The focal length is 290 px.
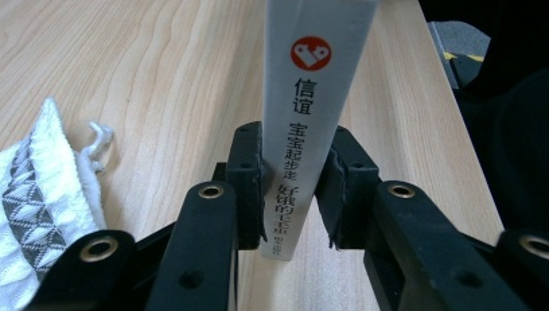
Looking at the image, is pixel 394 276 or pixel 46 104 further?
pixel 46 104

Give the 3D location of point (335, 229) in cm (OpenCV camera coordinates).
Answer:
(1.8, 2.1, 8.4)

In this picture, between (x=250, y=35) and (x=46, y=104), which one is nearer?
(x=46, y=104)

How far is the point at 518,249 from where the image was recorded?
0.06 metres

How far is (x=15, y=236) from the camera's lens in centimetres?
11.4

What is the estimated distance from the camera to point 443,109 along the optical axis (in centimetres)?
21.6

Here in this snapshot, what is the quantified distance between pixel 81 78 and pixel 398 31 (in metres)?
0.27

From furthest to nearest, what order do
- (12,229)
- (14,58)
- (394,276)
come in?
(14,58) → (12,229) → (394,276)

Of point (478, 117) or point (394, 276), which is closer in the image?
point (394, 276)

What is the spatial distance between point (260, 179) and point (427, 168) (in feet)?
0.47

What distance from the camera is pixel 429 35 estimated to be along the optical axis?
0.888 feet

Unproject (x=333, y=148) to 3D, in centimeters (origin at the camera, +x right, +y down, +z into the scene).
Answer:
(1.8, -0.2, 9.2)

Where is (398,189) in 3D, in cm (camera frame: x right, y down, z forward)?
(3.2, 0.9, 7.6)

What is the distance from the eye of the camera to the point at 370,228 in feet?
0.26

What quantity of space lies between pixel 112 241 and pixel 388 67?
0.774 feet

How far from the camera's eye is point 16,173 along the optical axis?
13.4cm

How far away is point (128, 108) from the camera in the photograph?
192 mm

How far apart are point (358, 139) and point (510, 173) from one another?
4.23 inches

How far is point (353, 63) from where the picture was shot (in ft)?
0.20

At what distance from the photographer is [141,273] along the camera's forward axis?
2.48 inches

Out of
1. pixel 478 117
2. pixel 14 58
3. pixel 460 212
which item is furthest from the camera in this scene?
pixel 478 117

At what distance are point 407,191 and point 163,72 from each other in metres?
0.20

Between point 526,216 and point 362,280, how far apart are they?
12.1 centimetres
